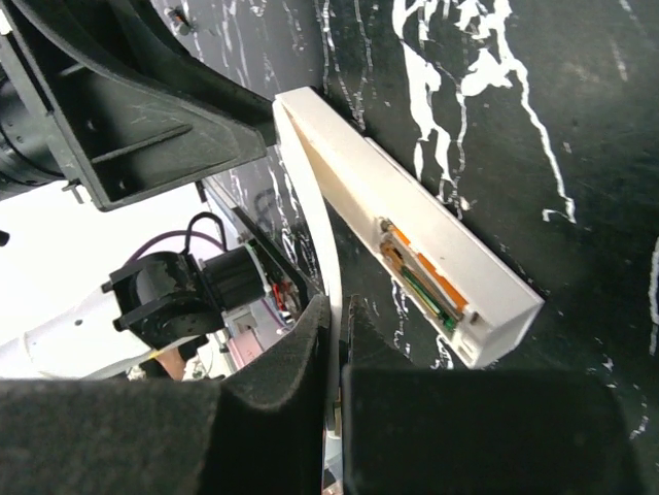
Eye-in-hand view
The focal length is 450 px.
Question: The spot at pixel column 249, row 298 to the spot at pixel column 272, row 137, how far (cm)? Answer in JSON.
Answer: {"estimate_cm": 25.9}

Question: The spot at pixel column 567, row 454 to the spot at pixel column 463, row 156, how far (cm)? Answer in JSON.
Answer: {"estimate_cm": 12.6}

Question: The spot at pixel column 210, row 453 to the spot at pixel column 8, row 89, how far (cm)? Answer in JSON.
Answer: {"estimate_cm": 27.0}

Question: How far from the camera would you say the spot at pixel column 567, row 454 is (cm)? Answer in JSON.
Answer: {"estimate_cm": 2.9}

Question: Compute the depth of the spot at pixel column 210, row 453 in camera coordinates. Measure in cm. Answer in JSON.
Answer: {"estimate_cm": 3.5}

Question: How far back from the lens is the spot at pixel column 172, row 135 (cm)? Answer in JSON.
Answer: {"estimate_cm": 21.0}

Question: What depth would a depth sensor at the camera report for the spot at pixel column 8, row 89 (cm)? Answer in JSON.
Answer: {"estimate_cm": 23.7}

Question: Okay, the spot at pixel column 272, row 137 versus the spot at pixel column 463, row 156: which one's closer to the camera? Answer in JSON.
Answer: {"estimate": "spot at pixel column 463, row 156"}

